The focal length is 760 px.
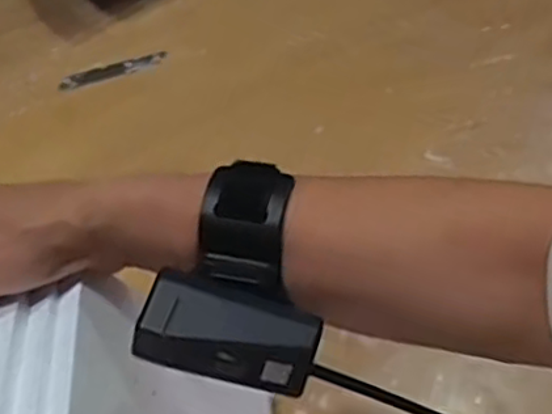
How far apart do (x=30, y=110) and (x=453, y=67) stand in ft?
1.271

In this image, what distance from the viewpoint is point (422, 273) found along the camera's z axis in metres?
0.303

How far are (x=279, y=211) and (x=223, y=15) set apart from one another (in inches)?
17.37

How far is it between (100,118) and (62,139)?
36 mm

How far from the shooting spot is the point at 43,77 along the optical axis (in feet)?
2.160

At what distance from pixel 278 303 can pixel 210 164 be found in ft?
1.024

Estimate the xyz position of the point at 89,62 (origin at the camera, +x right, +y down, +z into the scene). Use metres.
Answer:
(-0.169, -0.132, 0.679)

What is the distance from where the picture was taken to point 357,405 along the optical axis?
48.0 cm

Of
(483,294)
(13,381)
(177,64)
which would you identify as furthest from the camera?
(177,64)

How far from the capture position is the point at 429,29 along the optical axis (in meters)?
0.757

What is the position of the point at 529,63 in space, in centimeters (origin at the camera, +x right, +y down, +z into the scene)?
(24.2, -13.8, 72.1)

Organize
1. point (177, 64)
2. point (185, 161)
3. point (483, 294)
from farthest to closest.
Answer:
point (177, 64)
point (185, 161)
point (483, 294)

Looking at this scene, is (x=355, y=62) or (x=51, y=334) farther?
(x=355, y=62)

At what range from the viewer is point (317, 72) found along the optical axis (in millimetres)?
681

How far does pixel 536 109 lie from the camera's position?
0.672 m

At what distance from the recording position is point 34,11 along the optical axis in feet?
2.351

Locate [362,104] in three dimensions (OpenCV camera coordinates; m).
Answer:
(0.075, -0.090, 0.656)

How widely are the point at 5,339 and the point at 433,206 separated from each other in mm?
194

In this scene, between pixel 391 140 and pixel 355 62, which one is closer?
pixel 391 140

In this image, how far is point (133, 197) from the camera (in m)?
0.337

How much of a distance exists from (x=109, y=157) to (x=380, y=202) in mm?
355

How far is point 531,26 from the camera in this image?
75.5 cm

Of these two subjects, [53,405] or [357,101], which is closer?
[53,405]
